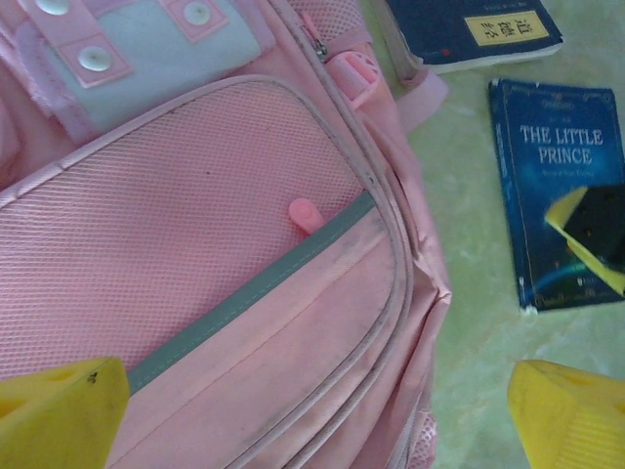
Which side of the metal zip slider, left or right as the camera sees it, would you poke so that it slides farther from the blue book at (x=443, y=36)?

right

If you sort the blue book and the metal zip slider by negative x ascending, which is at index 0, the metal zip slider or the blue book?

the blue book

